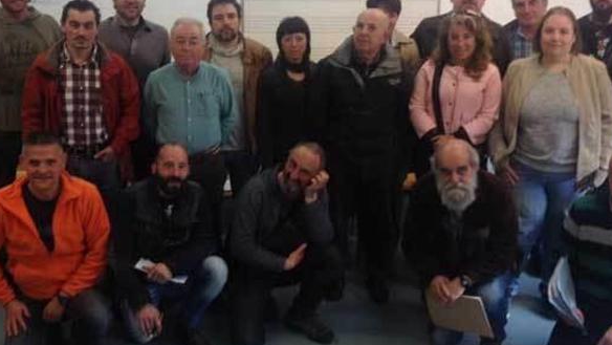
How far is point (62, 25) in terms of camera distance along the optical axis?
122 inches

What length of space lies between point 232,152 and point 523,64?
1.38 metres

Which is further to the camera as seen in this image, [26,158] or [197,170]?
[197,170]

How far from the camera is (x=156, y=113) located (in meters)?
3.24

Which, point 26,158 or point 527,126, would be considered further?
point 527,126

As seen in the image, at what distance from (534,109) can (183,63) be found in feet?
4.98

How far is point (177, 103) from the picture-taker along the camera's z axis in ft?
10.4

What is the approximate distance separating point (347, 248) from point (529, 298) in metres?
0.91

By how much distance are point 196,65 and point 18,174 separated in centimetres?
114

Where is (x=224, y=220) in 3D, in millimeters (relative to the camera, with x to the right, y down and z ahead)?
(-365, 216, 3217)

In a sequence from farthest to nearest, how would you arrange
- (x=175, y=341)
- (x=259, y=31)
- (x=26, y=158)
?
1. (x=259, y=31)
2. (x=175, y=341)
3. (x=26, y=158)

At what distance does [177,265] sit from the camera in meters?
2.95

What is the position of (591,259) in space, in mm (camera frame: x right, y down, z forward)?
(1082, 328, 2819)

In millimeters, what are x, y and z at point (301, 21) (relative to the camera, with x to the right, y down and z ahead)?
(-22, -678, 3209)

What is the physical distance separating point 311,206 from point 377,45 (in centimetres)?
77

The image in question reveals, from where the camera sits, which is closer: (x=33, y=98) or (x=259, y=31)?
(x=33, y=98)

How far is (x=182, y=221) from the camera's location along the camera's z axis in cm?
293

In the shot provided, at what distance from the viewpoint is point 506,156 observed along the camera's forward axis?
3207 mm

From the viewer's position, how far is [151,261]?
2925 mm

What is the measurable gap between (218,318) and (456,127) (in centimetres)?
137

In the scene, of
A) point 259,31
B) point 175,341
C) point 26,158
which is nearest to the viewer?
point 26,158

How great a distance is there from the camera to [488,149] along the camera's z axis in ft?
10.8

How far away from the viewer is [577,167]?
3.11 m
